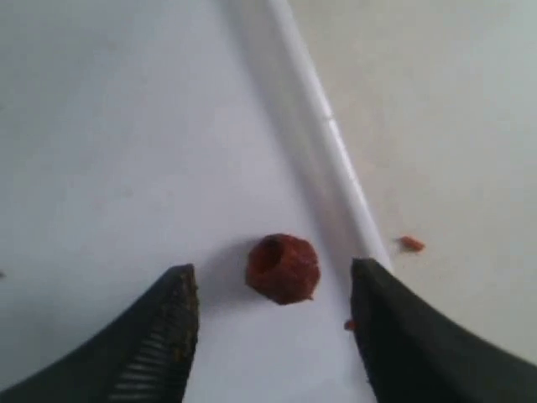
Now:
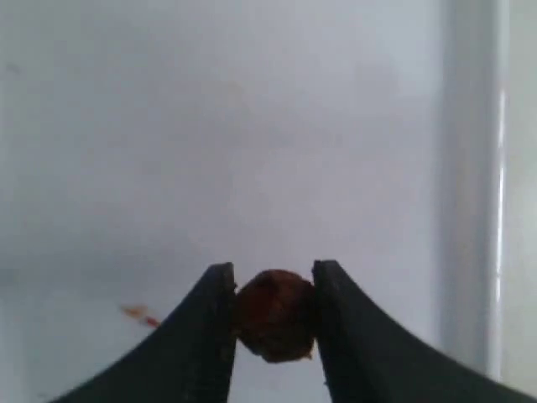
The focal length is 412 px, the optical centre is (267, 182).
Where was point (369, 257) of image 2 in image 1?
[208, 147]
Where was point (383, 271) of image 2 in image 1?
[229, 156]
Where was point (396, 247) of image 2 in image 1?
[233, 127]
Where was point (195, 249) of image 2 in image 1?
[21, 195]
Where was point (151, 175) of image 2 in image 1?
out of view
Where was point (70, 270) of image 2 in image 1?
out of view
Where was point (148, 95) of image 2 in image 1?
out of view
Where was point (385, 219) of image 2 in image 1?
[209, 102]
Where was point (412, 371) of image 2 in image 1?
on the gripper
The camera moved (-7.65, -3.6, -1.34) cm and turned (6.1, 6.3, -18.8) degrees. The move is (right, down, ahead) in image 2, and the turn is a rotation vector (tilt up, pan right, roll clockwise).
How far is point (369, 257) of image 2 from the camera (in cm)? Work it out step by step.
Match in image 1: (208, 147)
Lens distortion: small
Corrected for the turn = (208, 147) rotated by (-6.1, -6.3, 18.8) degrees = (170, 165)
Parallax in x = 170 - 369 = -199 px
Pixels from centre = 170 - 267 = -97 px
Depth = (focal length × move right - pixels from centre × move ahead) / parallax = (412 × (-7.65) - (-97) × (-1.34)) / (-199) = (-3151.8 - 129.98) / (-199) = -3281.78 / (-199) = 16.5 cm
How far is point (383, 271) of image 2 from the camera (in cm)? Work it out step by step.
Match in image 1: (229, 156)
Lens distortion: small
Corrected for the turn = (229, 156) rotated by (-6.1, -6.3, 18.8) degrees = (187, 181)
Parallax in x = 187 - 383 = -196 px
Pixels from centre = 187 - 267 = -80 px
Depth = (focal length × move right - pixels from centre × move ahead) / parallax = (412 × (-7.65) - (-80) × (-1.34)) / (-196) = (-3151.8 - 107.2) / (-196) = -3259 / (-196) = 16.6 cm
